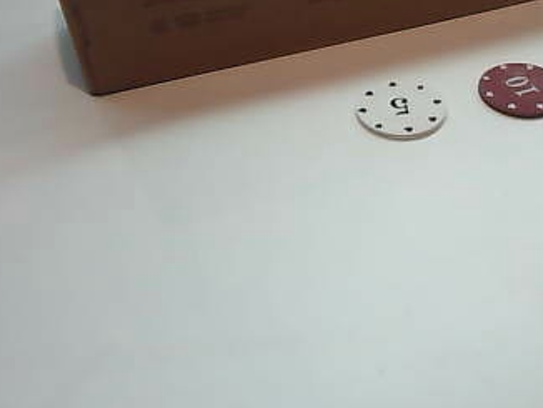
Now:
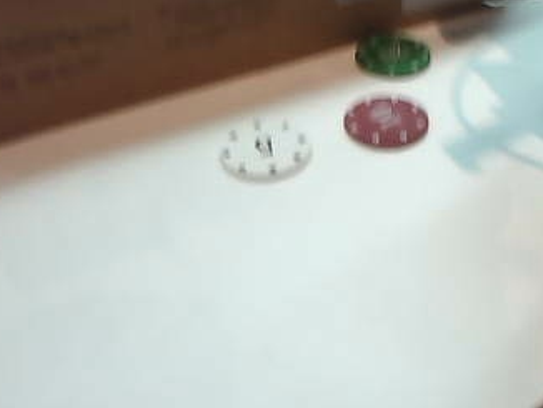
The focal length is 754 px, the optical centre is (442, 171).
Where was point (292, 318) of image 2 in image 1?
[429, 281]
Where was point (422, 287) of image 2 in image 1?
out of view
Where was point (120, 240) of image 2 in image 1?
[261, 188]
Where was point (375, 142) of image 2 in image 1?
[510, 109]
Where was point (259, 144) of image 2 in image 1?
[394, 101]
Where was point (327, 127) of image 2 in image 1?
[462, 89]
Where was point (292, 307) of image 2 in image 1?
[429, 270]
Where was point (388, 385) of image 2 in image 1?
[528, 359]
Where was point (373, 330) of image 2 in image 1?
[512, 301]
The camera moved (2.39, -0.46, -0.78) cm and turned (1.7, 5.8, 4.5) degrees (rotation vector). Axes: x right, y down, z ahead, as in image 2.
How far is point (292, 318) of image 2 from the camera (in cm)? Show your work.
Match in image 1: (429, 281)
Lens distortion: small
Without the rotation = (429, 281) rotated by (-1.7, -5.8, -4.5) degrees = (362, 308)
Shift in x = 362 - 292 = 70 px
Pixels from centre = 362 - 442 = -80 px
Depth = (focal length * move right - pixels from centre * move ahead) / shift = (754 * 2.39 - (-80) * (-0.78)) / 70 = (1802.06 - 62.4) / 70 = 1739.66 / 70 = 24.9 cm
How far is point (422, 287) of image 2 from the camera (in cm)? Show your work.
Match in image 1: out of view, so can't triangulate
Estimated depth ≈ 26.6 cm
